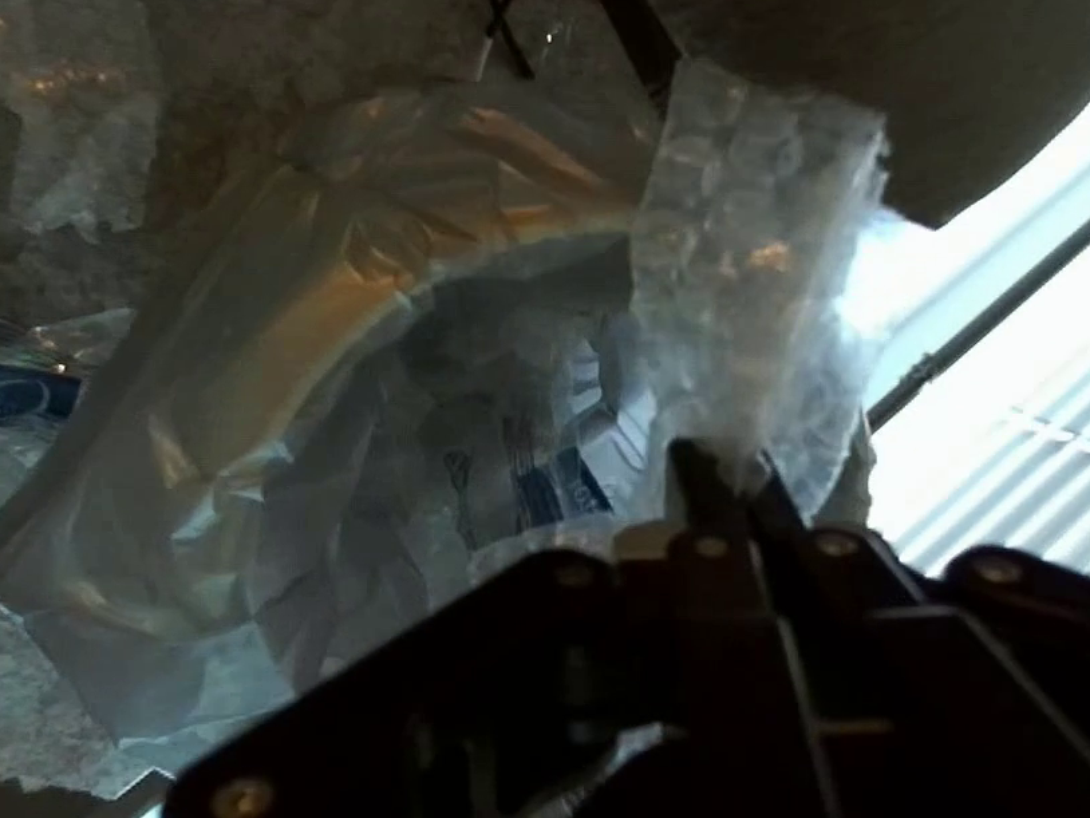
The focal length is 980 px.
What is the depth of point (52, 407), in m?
0.418
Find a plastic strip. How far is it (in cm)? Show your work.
Location: (747, 251)
Edges: (734, 462), (769, 90)
Apparent size = sqrt((769 - 734)**2 + (462 - 90)**2) = 374 px
True size ~ 6.3 cm
Depth = focal length * true size / apparent size = 980 * 6.3 / 374 = 16.5 cm
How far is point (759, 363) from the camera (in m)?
0.163
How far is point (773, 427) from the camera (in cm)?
16.3
